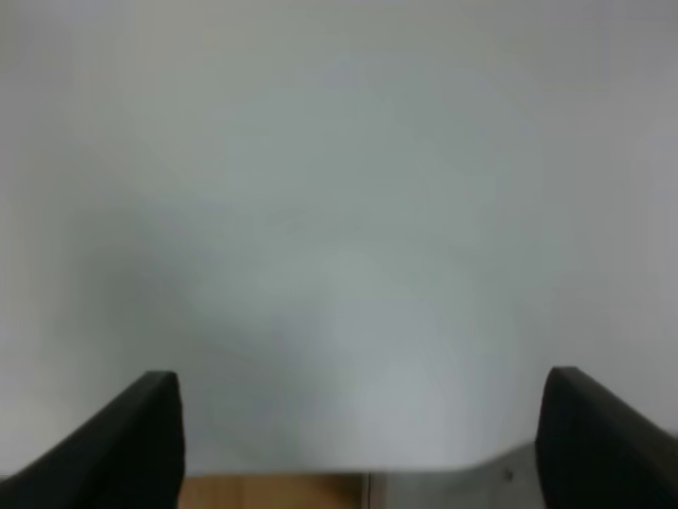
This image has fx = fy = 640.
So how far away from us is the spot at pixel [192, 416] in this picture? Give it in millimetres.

336

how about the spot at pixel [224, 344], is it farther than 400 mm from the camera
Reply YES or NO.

NO

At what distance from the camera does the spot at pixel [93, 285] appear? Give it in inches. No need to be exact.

12

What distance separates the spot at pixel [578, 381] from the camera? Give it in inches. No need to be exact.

4

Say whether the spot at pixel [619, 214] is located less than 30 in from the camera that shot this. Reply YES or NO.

YES

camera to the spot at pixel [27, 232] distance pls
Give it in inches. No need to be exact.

11

